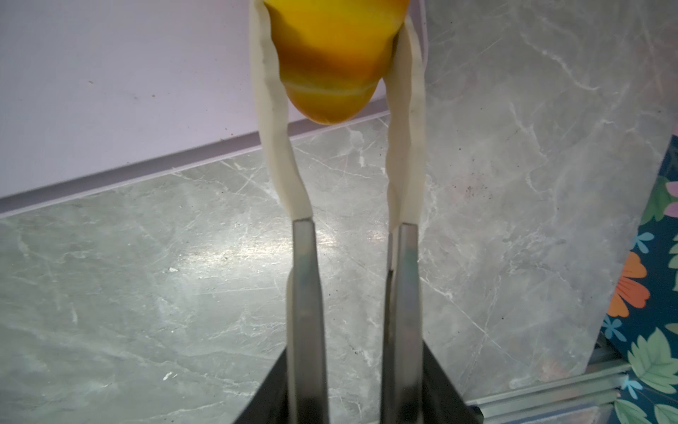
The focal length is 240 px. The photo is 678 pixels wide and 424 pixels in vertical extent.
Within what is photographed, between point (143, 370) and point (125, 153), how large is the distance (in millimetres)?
190

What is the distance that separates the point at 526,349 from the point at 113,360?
0.427 metres

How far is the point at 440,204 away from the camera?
206 mm

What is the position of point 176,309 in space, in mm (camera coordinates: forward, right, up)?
(203, -153, -84)

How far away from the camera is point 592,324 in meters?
0.288

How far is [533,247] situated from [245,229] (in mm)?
269

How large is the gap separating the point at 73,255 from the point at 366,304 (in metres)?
0.233

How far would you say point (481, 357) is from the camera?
27.9 cm

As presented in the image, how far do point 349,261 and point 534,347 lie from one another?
25.9 centimetres

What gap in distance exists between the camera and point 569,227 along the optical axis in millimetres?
234

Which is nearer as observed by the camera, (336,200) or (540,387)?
(336,200)

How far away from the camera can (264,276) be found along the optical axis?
0.204 m

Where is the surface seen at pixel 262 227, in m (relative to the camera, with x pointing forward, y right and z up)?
(0.189, -0.073, -0.017)

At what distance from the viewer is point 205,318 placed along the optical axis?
8.24 inches

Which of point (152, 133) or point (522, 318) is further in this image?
point (522, 318)

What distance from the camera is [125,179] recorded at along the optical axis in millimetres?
160

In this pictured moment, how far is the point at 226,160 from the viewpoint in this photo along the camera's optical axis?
0.170 m

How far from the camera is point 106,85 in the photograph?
143mm

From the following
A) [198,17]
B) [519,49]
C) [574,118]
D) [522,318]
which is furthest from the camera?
[522,318]

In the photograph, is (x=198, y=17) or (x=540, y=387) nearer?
(x=198, y=17)

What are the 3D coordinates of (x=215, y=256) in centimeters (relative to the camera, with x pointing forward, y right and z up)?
(19.2, -11.3, -3.9)

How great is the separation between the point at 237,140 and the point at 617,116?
308 millimetres

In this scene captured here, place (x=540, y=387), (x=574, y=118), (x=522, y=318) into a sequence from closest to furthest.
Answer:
1. (x=574, y=118)
2. (x=522, y=318)
3. (x=540, y=387)
